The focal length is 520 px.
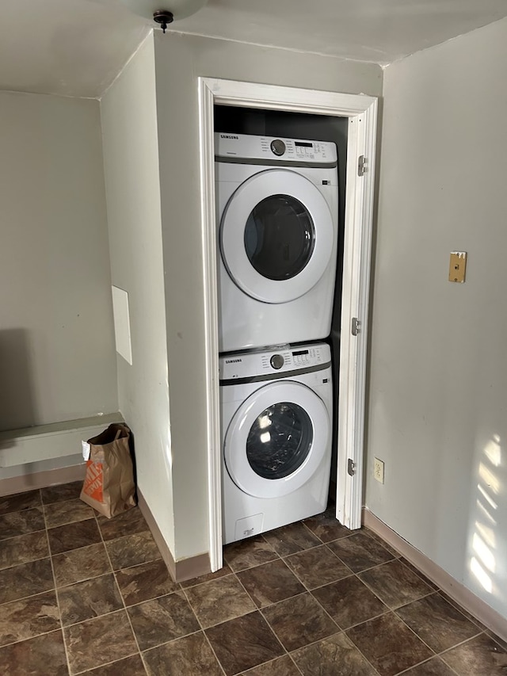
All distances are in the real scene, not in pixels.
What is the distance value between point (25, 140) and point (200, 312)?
4.66 ft

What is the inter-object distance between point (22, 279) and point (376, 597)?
7.31 feet

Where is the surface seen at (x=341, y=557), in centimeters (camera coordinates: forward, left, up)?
(227, -38, -95)

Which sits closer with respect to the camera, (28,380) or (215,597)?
(215,597)

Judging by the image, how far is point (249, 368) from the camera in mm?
2221

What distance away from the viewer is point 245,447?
7.45ft

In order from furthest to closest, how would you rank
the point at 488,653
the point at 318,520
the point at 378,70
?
the point at 318,520 → the point at 378,70 → the point at 488,653

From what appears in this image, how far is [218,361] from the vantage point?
204 cm

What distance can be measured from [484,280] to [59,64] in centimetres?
183

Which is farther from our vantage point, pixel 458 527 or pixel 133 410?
pixel 133 410

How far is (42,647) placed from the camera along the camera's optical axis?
1.80 metres

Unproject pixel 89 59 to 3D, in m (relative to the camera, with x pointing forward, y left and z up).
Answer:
(2.04, 0.64, 1.08)

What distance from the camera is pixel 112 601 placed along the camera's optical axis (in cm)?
201

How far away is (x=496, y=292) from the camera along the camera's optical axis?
5.65 feet

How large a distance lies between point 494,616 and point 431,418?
714 millimetres

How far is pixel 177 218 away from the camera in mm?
1862

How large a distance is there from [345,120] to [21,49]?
1379mm

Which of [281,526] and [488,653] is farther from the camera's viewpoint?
[281,526]

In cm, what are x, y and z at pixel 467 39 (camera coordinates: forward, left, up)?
(173, -71, 99)

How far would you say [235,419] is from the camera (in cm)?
221

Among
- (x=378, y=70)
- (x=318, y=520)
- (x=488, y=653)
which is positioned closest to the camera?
(x=488, y=653)

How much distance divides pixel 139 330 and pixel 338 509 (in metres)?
1.27

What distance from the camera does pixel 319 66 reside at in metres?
2.00
